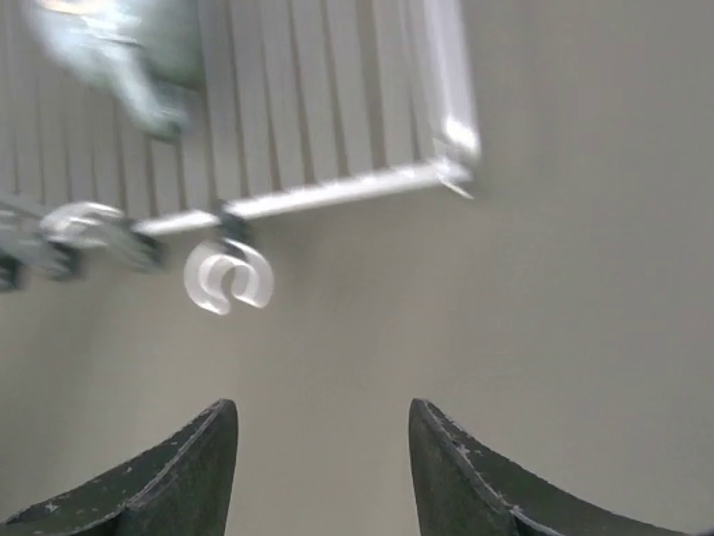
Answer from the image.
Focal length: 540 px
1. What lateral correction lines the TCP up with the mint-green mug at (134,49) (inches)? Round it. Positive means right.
-5
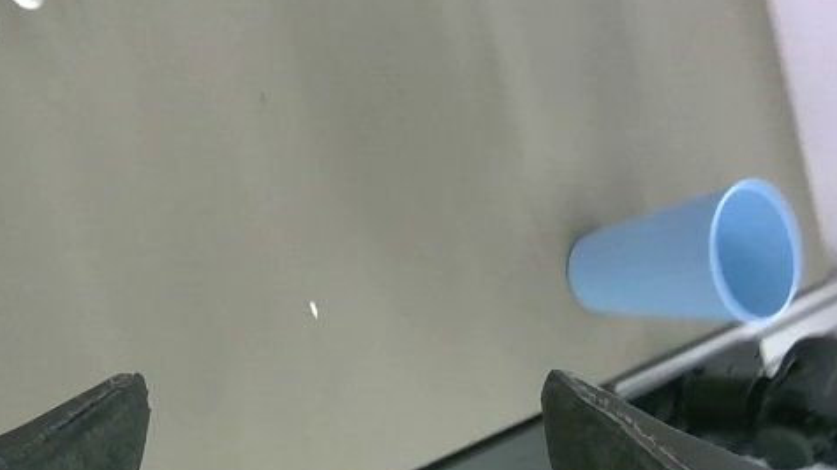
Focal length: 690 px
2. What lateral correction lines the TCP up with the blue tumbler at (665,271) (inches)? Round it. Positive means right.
+8
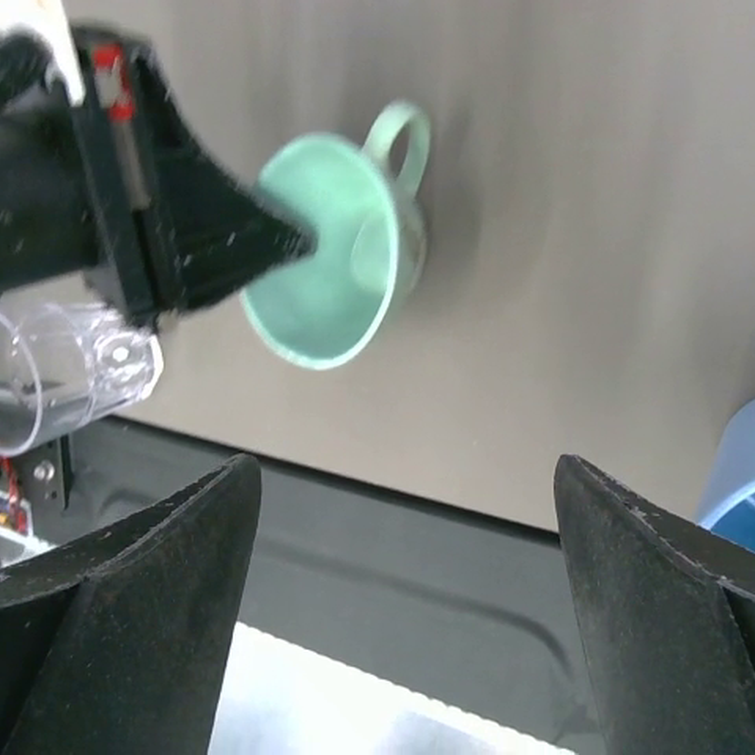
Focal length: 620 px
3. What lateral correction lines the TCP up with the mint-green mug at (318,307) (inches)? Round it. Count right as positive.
-2
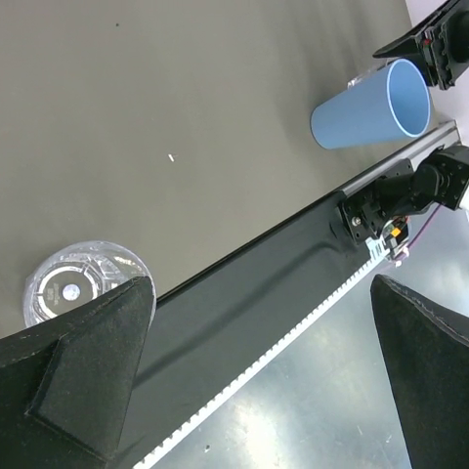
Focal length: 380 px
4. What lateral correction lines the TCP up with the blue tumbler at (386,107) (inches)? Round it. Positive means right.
+5
